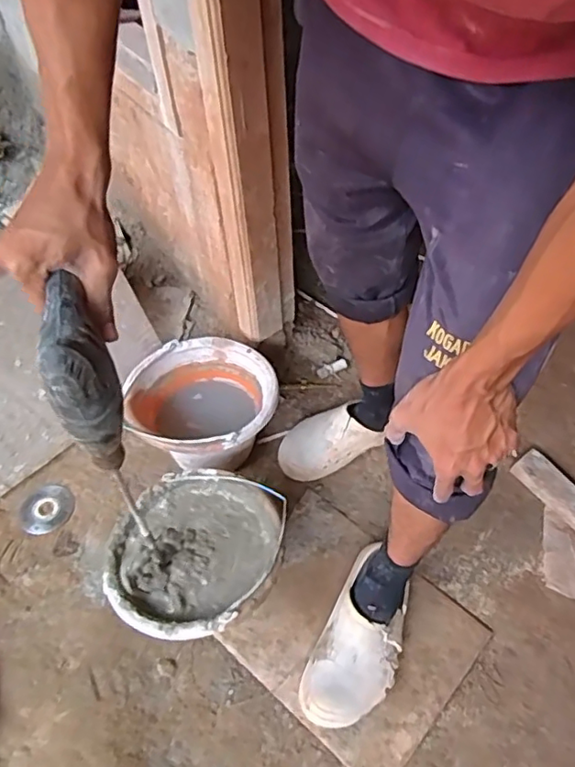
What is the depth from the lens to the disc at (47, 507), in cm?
103.0
